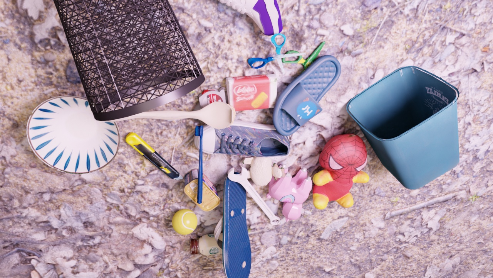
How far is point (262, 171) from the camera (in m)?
0.867
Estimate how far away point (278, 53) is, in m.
0.757
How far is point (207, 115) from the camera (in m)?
0.713
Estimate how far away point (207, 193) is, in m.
0.855
